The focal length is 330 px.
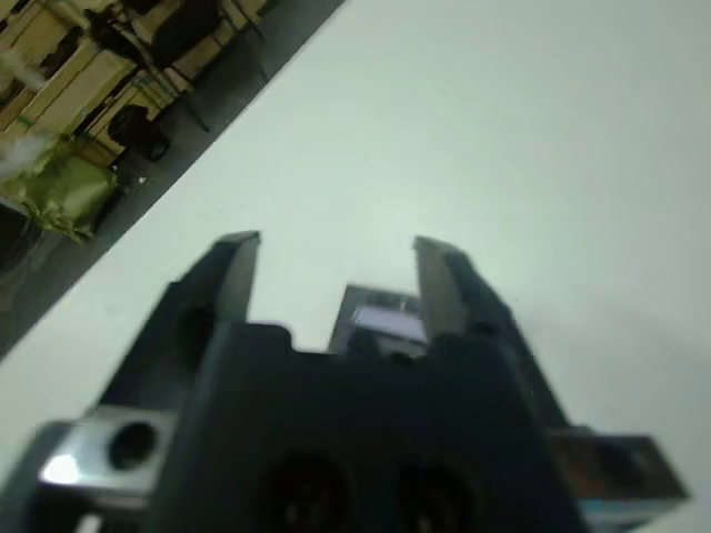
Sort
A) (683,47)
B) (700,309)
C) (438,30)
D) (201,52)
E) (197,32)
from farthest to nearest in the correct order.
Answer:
(201,52), (197,32), (438,30), (683,47), (700,309)

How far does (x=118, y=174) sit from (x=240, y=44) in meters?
1.23

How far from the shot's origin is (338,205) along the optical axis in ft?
1.05

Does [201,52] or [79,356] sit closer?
[79,356]

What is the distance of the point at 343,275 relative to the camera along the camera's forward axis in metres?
0.28

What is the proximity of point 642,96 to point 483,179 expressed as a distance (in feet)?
0.41

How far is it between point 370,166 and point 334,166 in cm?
4.1

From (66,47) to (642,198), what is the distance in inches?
114.61

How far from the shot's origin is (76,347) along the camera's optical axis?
0.40 m

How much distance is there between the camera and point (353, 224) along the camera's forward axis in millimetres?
303

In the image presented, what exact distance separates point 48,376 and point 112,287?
0.13 metres

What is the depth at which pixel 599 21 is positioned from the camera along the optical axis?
27.8 centimetres

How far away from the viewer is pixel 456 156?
0.29 metres

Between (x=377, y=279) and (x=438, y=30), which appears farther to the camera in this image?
(x=438, y=30)

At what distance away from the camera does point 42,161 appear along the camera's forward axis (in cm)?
164.2

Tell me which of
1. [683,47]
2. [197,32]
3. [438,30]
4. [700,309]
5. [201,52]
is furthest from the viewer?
[201,52]

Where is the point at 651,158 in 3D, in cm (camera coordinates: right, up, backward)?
(21.5, 7.5, -21.8)

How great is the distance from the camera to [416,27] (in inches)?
14.92

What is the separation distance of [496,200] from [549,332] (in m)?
0.11

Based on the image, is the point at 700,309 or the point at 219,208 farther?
the point at 219,208

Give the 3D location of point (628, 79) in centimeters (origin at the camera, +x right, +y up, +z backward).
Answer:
(22.7, 14.6, -24.7)

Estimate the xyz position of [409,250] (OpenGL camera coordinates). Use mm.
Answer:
(60, 14, -268)

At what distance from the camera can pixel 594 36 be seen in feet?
0.90
